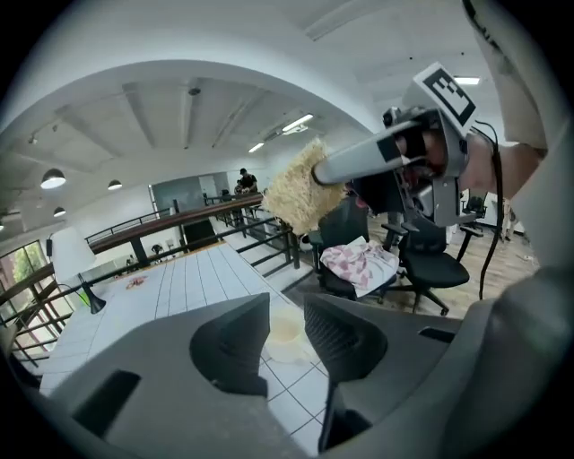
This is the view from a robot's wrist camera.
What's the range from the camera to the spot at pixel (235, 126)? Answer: 392.4 cm
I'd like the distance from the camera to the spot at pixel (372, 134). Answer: 263.0 cm
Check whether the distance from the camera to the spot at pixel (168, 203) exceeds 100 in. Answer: yes
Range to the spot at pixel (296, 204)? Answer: 13.4 cm
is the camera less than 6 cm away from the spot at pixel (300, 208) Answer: no
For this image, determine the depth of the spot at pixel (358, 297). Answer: 71.6 cm
